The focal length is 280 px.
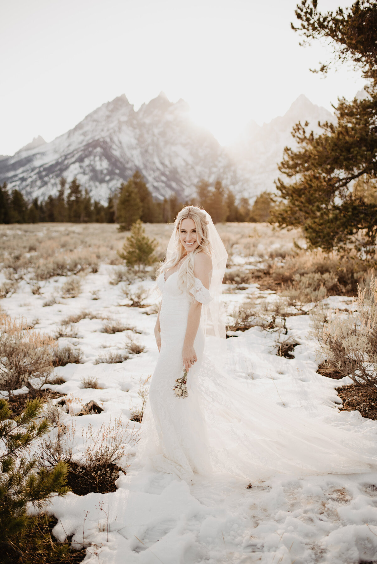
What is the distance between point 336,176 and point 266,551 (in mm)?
7744

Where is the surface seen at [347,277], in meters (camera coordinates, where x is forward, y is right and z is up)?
(7.86, 4.41, 0.11)

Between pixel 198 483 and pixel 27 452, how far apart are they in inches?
63.5

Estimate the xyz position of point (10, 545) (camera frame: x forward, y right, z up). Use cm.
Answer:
(162, -102, -151)

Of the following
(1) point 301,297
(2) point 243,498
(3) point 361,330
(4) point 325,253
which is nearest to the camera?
(2) point 243,498

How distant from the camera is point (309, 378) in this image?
402 centimetres

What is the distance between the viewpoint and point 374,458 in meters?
2.42

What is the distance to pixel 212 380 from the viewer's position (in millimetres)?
2707

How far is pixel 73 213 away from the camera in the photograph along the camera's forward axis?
169ft

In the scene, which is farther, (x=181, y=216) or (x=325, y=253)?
(x=325, y=253)

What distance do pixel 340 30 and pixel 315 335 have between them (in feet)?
21.2

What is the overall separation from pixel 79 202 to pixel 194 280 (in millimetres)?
55403

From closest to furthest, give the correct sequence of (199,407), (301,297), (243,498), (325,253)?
(243,498) → (199,407) → (301,297) → (325,253)

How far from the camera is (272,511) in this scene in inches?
82.2

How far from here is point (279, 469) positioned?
2.43m

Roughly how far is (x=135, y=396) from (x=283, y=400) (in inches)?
74.1

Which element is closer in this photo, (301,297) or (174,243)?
(174,243)

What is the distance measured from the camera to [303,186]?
25.2 feet

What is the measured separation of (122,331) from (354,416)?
4.40 metres

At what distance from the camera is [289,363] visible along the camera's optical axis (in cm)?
445

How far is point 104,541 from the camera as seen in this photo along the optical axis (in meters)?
1.91

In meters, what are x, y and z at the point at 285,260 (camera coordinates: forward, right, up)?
(10.87, 3.71, 0.83)

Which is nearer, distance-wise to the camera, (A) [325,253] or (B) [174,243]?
(B) [174,243]
